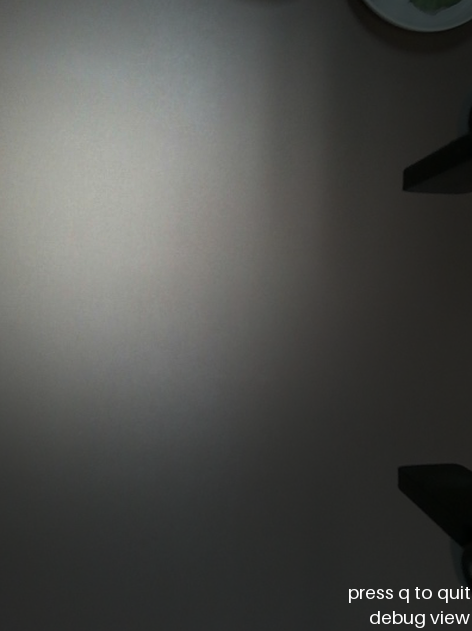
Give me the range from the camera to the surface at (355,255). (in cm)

54.4

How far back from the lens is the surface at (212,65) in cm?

52.4

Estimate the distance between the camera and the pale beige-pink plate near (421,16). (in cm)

52.2

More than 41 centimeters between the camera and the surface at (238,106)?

Yes

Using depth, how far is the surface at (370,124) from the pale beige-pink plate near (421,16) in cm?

14.0

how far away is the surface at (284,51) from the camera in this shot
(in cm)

52.6

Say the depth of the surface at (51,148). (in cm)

52.2

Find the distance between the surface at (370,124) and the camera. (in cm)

53.5

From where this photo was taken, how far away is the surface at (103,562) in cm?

55.3

